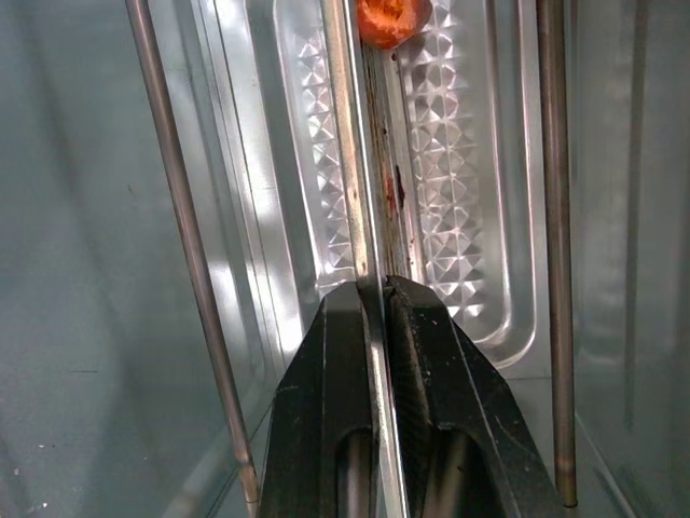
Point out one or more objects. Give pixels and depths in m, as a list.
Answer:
- silver sausage tray [442,193]: 0.235 m

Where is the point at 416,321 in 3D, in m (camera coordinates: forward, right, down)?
(0.074, 0.013, 0.011)

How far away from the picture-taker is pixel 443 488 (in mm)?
62

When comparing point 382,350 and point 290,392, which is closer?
point 290,392

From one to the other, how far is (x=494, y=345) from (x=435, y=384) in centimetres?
19.5

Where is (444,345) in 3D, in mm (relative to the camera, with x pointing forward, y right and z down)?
(69, 17, 14)

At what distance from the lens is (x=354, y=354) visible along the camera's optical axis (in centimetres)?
6.7

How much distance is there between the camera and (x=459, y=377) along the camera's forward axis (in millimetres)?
64

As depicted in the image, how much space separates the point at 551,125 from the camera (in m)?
0.10

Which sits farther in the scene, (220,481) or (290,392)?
(220,481)

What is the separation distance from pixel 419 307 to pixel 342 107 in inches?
1.70

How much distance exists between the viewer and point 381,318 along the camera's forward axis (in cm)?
8.9

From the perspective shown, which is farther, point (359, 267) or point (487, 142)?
point (487, 142)

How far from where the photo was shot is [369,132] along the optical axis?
0.09 m

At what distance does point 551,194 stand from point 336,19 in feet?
0.21

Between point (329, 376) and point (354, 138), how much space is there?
0.05m

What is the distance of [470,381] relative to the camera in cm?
6.4

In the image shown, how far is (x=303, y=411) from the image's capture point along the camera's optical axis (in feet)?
0.20
